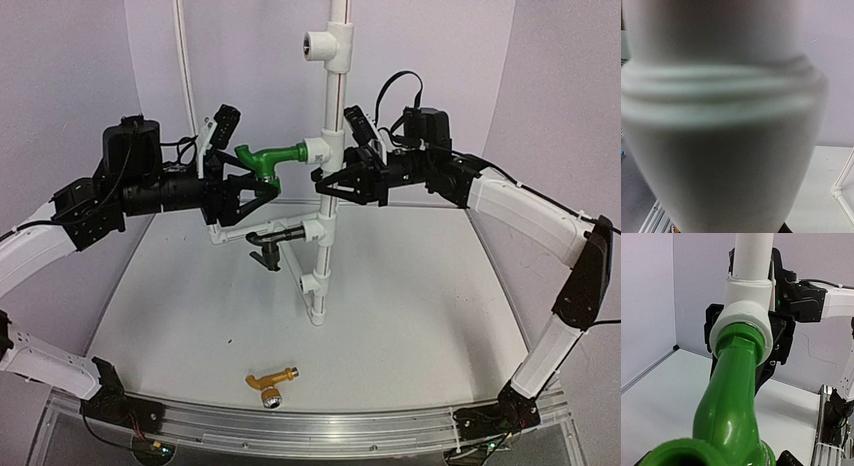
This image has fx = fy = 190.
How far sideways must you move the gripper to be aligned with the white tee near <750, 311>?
right: 1.7 centimetres
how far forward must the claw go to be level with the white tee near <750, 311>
4.7 centimetres
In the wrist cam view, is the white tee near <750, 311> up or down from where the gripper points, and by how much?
up: 6.8 centimetres
